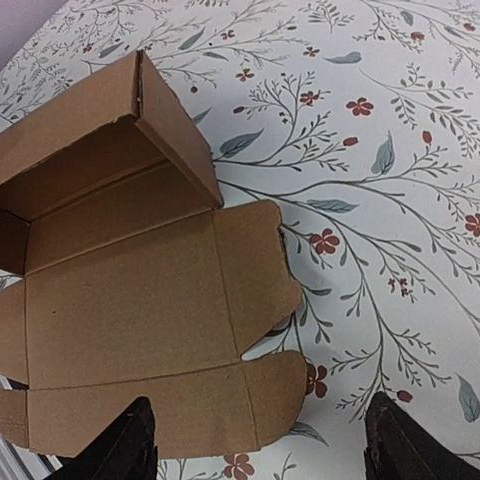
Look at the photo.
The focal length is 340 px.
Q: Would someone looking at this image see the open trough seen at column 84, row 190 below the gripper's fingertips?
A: No
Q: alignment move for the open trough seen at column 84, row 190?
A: Left: 5 inches, then up: 1 inch
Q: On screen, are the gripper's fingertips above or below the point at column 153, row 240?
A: Below
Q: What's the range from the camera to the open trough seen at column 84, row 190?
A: Approx. 9 inches
